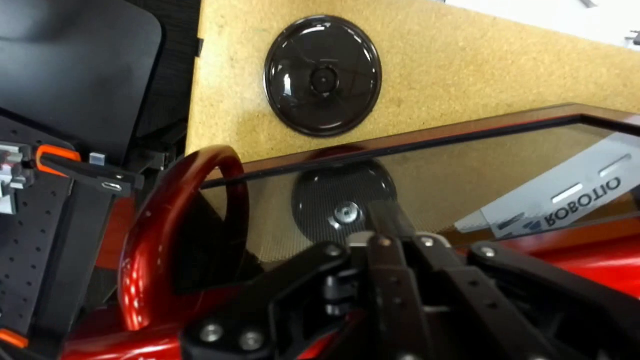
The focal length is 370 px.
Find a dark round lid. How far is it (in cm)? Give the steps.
Location: (323, 71)
Opposite edges: (264, 75), (381, 75)
Span in pixels = 381 - 264 = 117 px
Actual span ≈ 12.2 cm
Depth = focal length × actual span / span in pixels = 370 × 12.2 / 117 = 38.6 cm
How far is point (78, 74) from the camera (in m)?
0.387
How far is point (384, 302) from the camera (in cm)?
8.9
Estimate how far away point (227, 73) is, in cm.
38.9
